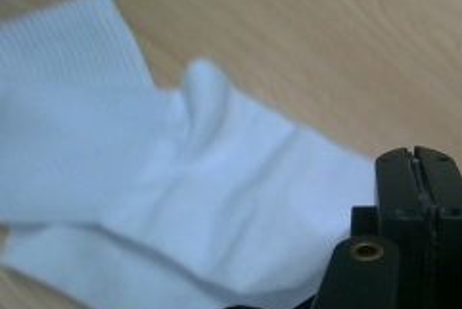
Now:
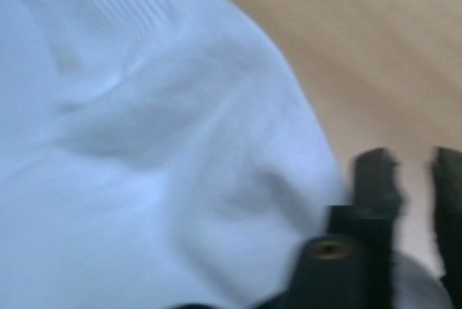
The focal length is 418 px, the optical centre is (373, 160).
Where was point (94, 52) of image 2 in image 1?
[202, 86]
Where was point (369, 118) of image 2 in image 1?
[453, 146]
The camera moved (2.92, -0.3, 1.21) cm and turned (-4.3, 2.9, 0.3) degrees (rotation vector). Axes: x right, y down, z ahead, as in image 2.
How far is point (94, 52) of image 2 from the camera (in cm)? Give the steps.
Same point in image 1: (202, 86)
Lens distortion: small
Without the rotation = (202, 86) rotated by (4.3, -2.9, -0.3) degrees = (173, 52)
Parallax in x = 173 − 94 = 79 px
Pixels from centre = 173 − 373 = -200 px
Depth = (focal length × move right − pixels from centre × move ahead) / parallax = (418 × 2.92 − (-200) × 1.21) / 79 = (1220.56 − (-242)) / 79 = 1462.56 / 79 = 18.5 cm
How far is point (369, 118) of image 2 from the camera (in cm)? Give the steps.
Same point in image 1: (453, 146)
Lens distortion: small
Without the rotation = (453, 146) rotated by (4.3, -2.9, -0.3) degrees = (431, 114)
Parallax in x = 431 − 369 = 62 px
Pixels from centre = 431 − 373 = 58 px
Depth = (focal length × move right − pixels from centre × move ahead) / parallax = (418 × 2.92 − 58 × 1.21) / 62 = (1220.56 − 70.18) / 62 = 1150.38 / 62 = 18.6 cm
